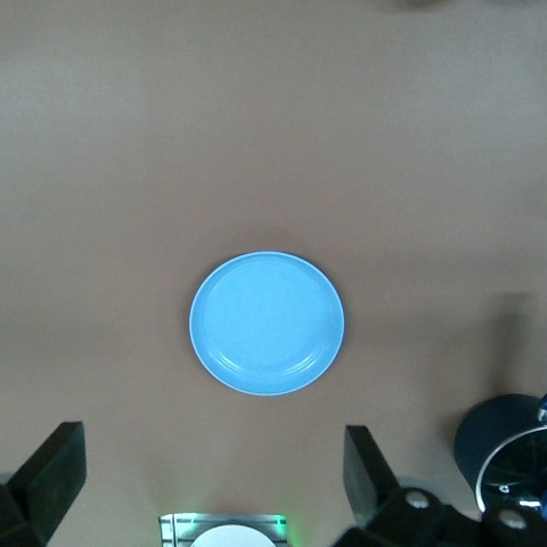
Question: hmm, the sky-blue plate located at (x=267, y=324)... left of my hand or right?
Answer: right

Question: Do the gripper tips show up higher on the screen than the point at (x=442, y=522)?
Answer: yes

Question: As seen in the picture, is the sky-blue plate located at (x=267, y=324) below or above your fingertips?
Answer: above

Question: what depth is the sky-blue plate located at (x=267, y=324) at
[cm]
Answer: 58.1

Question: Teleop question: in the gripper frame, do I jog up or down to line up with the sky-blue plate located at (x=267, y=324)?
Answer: down

